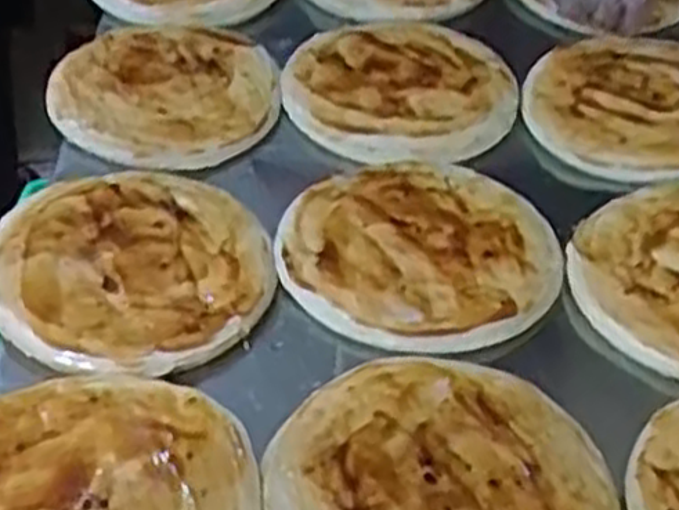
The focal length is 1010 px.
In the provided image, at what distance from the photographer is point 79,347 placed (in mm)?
653

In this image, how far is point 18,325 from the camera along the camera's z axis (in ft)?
2.156

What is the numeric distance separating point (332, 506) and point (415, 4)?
22.10 inches

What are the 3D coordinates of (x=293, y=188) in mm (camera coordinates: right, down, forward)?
(-37, -53, 811)

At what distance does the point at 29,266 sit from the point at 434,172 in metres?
0.315

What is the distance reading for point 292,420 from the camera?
2.001 ft

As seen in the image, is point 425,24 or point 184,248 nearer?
point 184,248

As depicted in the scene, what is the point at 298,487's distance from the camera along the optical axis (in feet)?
1.866

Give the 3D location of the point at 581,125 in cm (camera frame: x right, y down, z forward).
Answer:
(20.5, -11.0, 85.9)

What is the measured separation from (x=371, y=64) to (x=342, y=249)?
0.242 meters

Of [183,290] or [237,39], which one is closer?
[183,290]

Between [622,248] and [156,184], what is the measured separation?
357mm

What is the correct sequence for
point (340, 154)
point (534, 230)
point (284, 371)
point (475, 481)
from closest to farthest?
point (475, 481)
point (284, 371)
point (534, 230)
point (340, 154)

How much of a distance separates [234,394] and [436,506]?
16.2cm

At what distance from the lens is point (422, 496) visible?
572 mm

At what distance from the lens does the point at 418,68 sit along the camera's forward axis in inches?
35.37

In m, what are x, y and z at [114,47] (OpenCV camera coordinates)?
(-0.199, -0.183, 0.892)

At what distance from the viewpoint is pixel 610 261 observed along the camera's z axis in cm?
73.1

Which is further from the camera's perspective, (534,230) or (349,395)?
(534,230)

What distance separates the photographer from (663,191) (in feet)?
2.605

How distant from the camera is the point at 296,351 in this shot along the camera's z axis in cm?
67.8

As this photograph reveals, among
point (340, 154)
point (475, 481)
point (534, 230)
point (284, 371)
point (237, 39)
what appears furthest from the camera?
point (237, 39)

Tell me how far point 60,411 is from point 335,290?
0.201 metres
